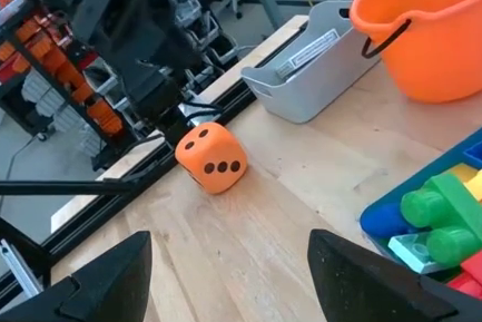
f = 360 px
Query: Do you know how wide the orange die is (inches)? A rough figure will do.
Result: 4
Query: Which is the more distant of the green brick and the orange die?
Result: orange die
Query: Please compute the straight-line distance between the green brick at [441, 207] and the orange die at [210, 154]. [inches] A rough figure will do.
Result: 12
